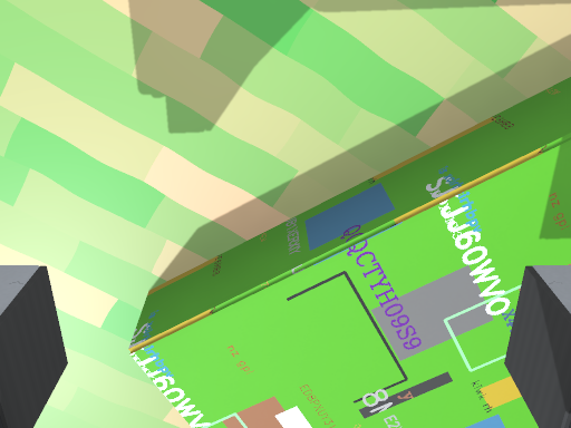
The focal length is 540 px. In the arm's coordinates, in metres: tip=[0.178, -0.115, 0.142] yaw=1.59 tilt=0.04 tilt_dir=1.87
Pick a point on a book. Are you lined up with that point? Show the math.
Book: pixel (376, 292)
Where the gripper would land: (279, 214)
Offset right in the picture: about 0.023 m
Offset up in the picture: about -0.008 m
Picture right, in the arm's axes = (cos(yaw), sin(yaw)) = (cos(1.59), sin(1.59)) = (-0.019, 1.000)
Picture up, in the arm's axes = (-sin(yaw), cos(yaw)) = (-1.000, -0.019)
Move = offset right * picture right + offset up * picture up = 0.023 * (-0.019, 1.000) + (-0.008) * (-1.000, -0.019) = (0.008, 0.023) m
Goal = tip + move = (0.178, -0.115) + (0.008, 0.023) = (0.186, -0.092) m
Length of the move = sqrt(0.008^2 + 0.023^2) = 0.024 m
Lined up (within 0.02 m)? 0.024 >= 0.02, so no
